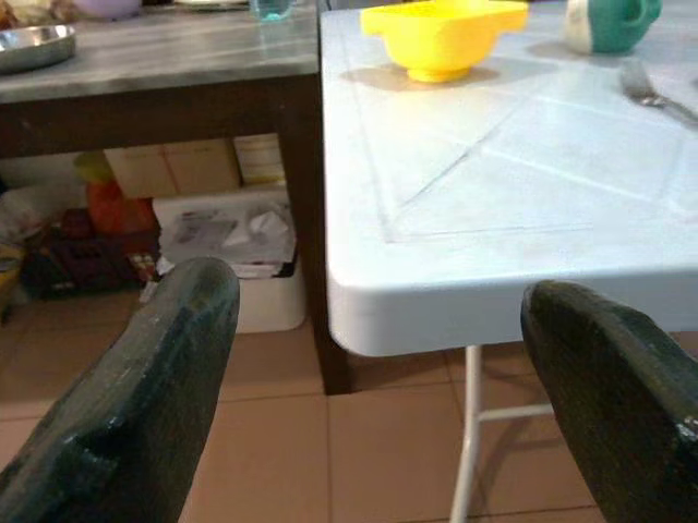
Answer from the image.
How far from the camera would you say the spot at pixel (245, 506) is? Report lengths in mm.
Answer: 826 millimetres
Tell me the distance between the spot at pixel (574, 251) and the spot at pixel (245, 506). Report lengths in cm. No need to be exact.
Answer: 84 centimetres
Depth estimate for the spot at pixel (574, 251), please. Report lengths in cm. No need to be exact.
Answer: 20 centimetres
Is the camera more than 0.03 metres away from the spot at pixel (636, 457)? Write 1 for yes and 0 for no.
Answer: 1
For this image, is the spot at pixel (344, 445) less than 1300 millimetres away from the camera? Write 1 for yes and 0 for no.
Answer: 1
